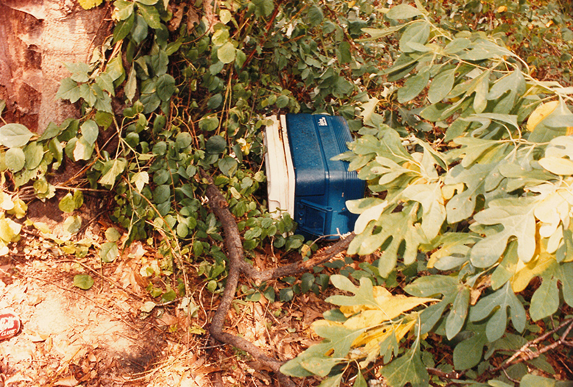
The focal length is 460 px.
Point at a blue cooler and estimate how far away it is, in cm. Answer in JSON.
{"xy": [311, 173], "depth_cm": 131.3}
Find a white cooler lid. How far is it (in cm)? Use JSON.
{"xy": [278, 167], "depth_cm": 131.1}
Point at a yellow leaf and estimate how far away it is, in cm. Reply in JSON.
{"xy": [381, 308], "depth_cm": 76.6}
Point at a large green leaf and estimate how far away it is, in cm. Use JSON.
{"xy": [397, 235], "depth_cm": 74.7}
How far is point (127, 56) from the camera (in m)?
1.03
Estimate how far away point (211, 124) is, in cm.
123.5
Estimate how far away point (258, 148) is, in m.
1.38
